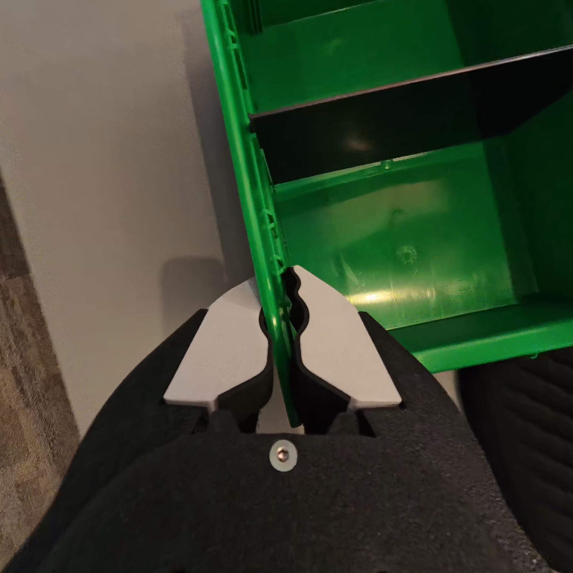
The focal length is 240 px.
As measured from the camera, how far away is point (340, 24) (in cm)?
19.1

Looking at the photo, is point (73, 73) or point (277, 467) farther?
point (73, 73)

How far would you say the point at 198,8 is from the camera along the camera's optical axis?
200 millimetres

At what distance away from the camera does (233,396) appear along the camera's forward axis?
0.213ft

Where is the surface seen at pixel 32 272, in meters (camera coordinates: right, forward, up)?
(-0.212, 0.200, 0.011)

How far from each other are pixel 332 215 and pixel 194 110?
0.14m

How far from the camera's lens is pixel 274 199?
0.620 ft

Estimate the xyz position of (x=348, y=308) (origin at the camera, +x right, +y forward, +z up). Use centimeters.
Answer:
(2.5, 9.7, -0.9)

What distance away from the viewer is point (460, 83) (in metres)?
0.12

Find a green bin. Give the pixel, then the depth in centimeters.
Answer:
(248, 173), 10.1 centimeters

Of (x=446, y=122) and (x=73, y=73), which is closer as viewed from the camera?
(x=446, y=122)

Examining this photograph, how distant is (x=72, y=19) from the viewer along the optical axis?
203mm

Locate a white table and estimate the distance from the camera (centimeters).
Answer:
[108,155], 20.0 centimeters

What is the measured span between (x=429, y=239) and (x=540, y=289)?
0.297ft

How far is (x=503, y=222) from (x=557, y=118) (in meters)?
0.07

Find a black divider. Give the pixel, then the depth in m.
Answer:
[403, 124], 0.145 m

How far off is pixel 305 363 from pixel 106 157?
240 millimetres

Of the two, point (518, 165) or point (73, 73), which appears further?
point (73, 73)

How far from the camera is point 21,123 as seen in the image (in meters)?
0.20

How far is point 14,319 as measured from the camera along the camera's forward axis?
3.119 feet
